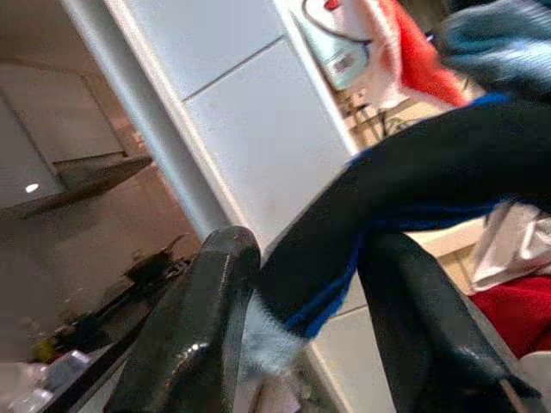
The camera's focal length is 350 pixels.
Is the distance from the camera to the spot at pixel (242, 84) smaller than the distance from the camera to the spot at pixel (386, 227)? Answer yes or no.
No
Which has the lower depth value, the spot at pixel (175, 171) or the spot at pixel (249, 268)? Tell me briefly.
The spot at pixel (249, 268), I think.
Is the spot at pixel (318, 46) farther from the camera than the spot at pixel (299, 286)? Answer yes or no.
Yes
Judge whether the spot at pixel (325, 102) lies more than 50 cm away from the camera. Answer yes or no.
No
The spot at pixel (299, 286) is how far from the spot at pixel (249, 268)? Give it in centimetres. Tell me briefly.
I'd say 1.3 cm.
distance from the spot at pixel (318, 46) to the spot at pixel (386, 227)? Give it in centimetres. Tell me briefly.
Around 34.4 cm.
